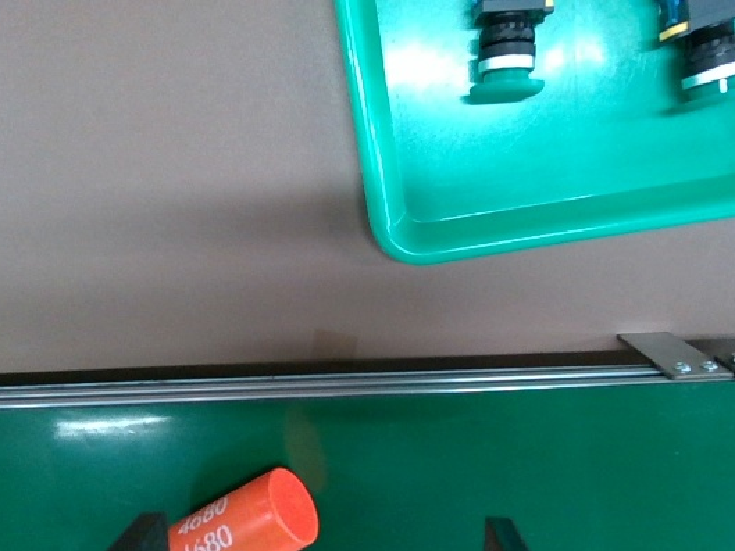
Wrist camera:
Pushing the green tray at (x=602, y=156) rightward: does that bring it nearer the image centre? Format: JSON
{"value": "no"}
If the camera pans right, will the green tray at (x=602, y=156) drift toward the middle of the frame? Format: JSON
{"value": "yes"}
